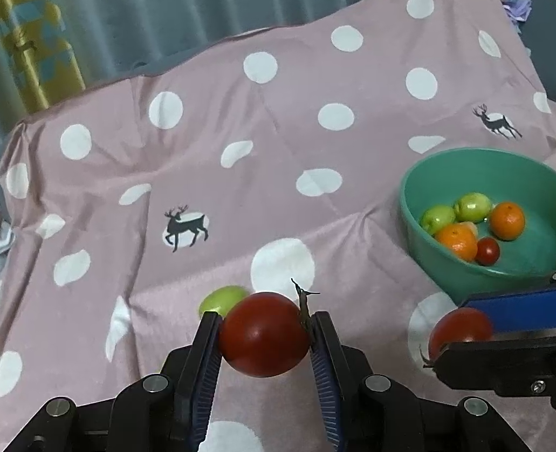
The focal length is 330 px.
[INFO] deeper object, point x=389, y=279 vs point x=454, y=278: Point x=389, y=279
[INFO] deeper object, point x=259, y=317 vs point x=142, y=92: Point x=142, y=92
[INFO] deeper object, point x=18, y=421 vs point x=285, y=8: Point x=285, y=8
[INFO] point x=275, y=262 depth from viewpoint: 339mm
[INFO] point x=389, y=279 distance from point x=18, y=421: 416mm
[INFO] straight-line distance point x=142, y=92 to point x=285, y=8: 666mm
